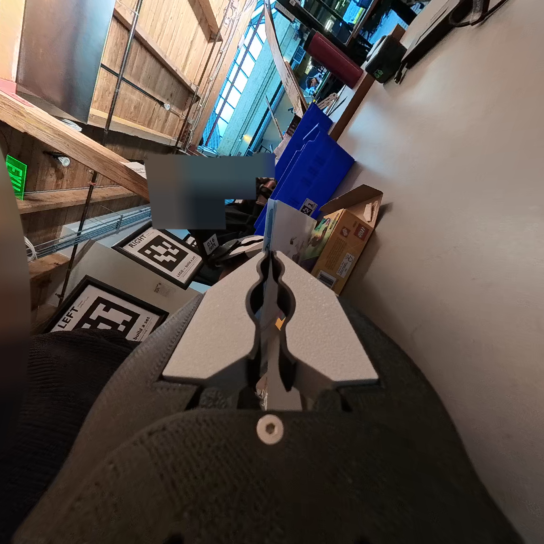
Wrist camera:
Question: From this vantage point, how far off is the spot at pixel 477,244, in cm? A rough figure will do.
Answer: The depth is 15 centimeters.

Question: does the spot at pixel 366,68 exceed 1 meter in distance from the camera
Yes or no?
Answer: No

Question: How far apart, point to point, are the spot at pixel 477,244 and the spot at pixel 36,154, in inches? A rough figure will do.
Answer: Around 169 inches.

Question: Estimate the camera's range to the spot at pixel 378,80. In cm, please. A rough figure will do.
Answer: Somewhere near 55 centimeters.

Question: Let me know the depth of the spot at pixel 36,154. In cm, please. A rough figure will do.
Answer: 282 centimeters from the camera.

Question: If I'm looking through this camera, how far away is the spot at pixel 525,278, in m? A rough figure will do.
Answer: 0.12 meters, roughly.

